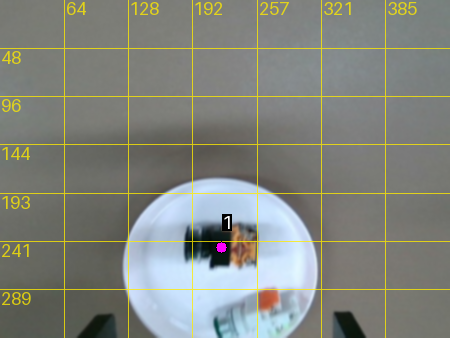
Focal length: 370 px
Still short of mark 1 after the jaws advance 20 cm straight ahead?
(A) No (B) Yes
(A) No
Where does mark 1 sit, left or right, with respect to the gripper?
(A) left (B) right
(A) left
